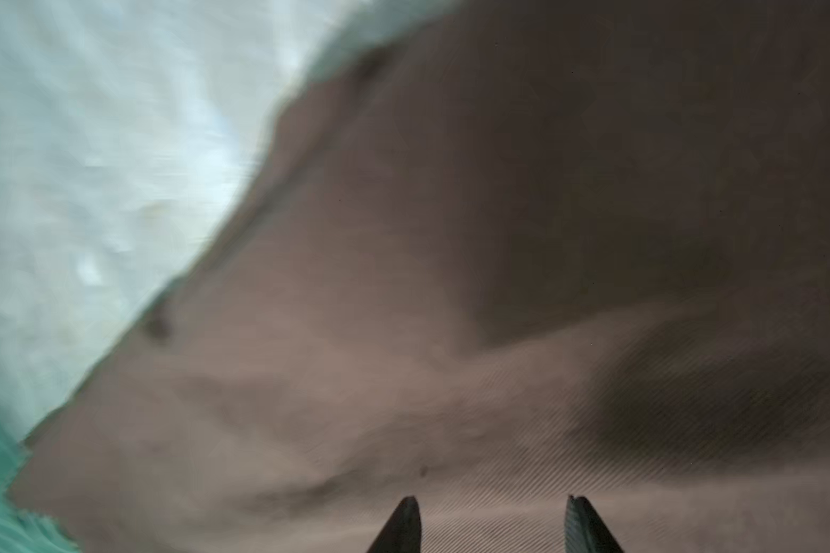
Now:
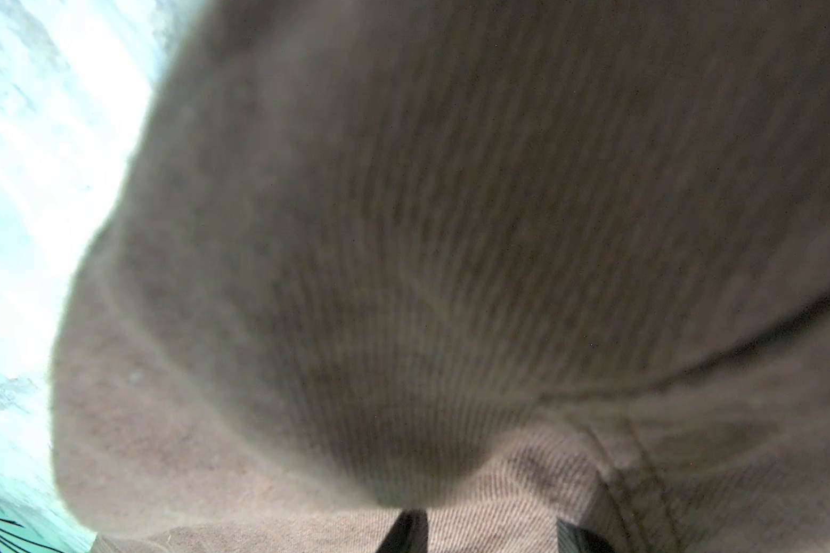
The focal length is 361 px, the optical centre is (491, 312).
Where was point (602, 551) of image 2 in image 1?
on the gripper
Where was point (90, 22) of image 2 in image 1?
out of view
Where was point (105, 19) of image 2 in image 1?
out of view
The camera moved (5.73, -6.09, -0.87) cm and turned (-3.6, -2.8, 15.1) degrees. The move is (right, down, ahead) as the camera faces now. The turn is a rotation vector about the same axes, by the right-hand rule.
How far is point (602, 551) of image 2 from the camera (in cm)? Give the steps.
In image 1: it moves with the camera, so can't triangulate
Depth ≈ 7.8 cm
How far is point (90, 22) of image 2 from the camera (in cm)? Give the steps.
In image 1: out of view, so can't triangulate
Depth ≈ 6.9 cm
